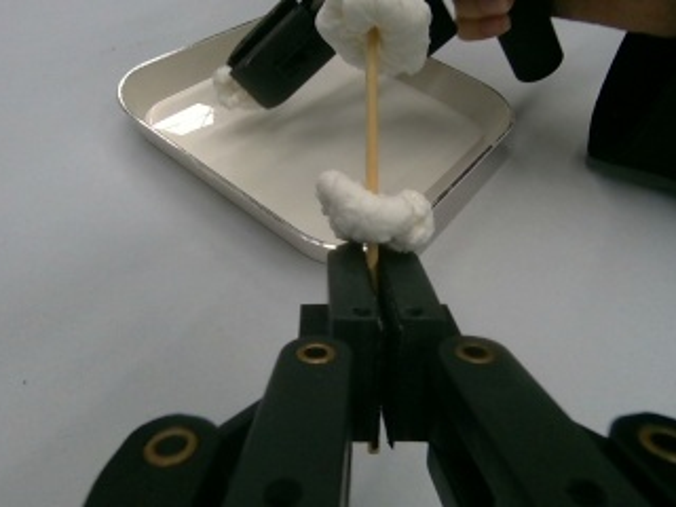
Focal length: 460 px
Input: Estimate how far from the lens the spot at column 674, row 391 is. Answer in a sentence.
Output: The spot at column 674, row 391 sits about 16.6 cm away.
Input: What depth does the camera see the spot at column 144, row 148 at? Answer in a sentence.
Output: I'd say 20.4 cm.
Input: Between the spot at column 5, row 20 and the spot at column 674, row 391, how far is it? Answer in a sentence.
Output: That's roughly 37.1 cm.
